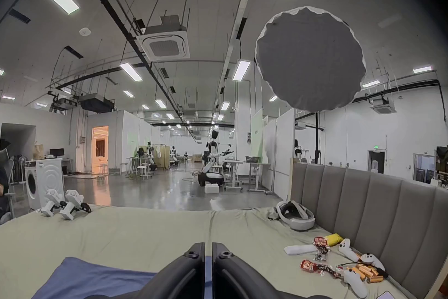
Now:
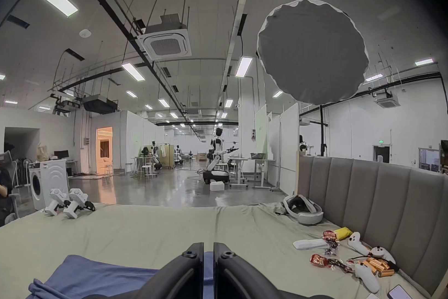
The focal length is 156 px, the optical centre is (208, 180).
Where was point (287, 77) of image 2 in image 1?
[284, 84]
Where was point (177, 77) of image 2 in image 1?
[174, 78]
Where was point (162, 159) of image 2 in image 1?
[157, 159]
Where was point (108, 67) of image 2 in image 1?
[106, 66]
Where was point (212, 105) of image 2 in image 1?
[209, 107]
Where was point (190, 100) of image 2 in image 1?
[187, 102]
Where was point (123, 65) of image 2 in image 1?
[121, 64]
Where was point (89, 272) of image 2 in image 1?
[87, 274]
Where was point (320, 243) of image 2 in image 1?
[311, 248]
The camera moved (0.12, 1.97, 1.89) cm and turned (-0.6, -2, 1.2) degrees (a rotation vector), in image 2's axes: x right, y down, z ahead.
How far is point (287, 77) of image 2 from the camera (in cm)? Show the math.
Match in image 1: (284, 84)
Lens distortion: too large to triangulate
Estimated depth ≈ 90.4 cm
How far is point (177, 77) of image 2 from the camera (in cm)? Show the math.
Match in image 1: (174, 78)
Lens distortion: too large to triangulate
Estimated depth ≈ 633.4 cm
